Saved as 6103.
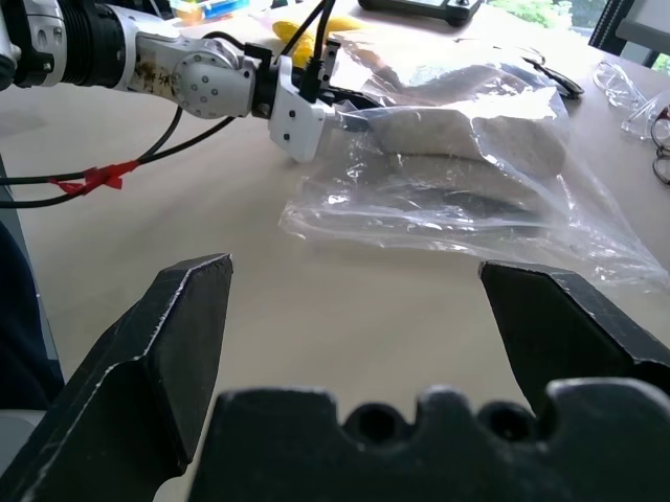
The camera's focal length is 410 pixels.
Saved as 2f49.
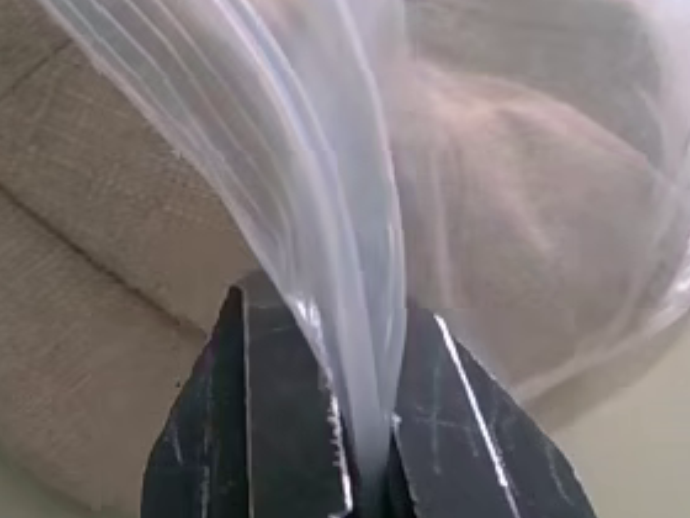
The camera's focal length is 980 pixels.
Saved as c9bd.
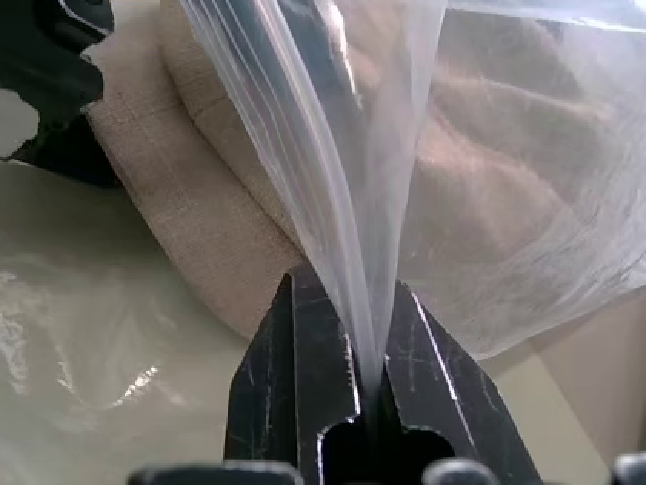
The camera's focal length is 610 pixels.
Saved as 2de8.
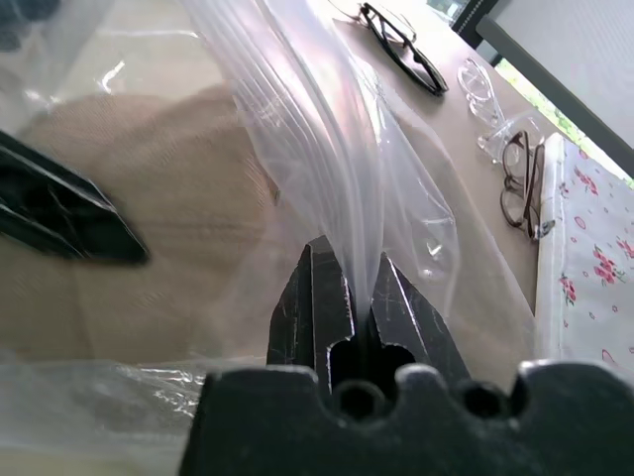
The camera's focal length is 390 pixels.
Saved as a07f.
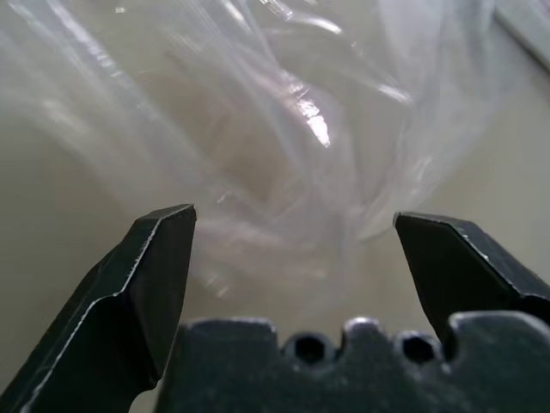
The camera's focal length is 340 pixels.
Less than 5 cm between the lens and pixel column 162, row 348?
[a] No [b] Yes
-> a
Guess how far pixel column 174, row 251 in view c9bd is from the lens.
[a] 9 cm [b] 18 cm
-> b
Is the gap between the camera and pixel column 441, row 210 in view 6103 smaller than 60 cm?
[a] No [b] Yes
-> b
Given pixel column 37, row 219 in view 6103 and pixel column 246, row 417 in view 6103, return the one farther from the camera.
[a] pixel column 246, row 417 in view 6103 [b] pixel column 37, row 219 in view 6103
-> b
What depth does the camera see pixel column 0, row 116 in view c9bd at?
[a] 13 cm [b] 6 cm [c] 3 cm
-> a
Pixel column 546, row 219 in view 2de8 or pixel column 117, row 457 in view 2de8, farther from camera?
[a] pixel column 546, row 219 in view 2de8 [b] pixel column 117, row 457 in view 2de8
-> a
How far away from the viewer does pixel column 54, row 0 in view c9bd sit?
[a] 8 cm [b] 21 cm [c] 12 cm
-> c
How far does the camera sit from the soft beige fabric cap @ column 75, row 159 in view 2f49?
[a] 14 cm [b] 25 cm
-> a
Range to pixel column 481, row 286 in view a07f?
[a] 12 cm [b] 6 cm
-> b
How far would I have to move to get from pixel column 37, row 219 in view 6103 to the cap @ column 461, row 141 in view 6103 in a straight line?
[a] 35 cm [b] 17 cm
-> a
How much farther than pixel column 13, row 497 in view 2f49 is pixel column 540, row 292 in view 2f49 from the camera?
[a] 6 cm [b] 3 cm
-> a
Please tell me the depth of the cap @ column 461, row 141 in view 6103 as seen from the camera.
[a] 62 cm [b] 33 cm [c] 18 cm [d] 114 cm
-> b
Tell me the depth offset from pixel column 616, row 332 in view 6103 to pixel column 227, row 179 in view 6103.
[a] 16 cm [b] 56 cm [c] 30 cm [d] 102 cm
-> c
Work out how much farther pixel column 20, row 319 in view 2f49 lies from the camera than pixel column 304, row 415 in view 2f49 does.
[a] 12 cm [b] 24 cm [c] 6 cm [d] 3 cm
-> c
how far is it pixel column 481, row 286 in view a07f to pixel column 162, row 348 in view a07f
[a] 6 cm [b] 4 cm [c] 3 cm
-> a
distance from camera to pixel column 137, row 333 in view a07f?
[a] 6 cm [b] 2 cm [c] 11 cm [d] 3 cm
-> a
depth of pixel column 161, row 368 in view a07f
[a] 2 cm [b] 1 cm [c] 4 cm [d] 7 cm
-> d
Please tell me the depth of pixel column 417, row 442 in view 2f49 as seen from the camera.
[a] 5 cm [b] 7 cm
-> b
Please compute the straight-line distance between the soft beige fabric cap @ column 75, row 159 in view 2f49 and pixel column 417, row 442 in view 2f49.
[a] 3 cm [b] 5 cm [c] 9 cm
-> c
